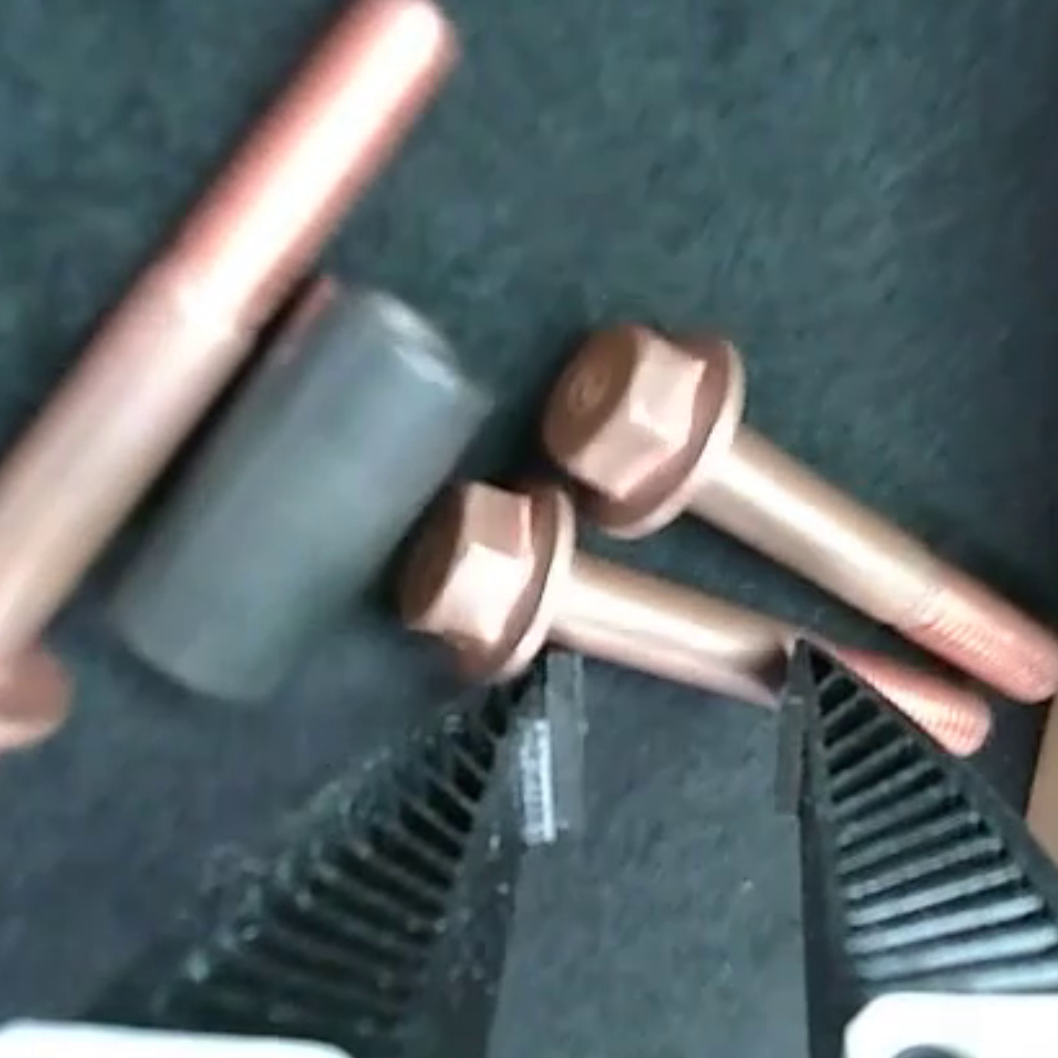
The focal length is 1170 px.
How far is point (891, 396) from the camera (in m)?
0.157
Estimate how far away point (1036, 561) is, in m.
0.175
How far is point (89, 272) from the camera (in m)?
0.126
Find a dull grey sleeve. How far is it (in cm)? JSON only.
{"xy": [292, 535], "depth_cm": 12.5}
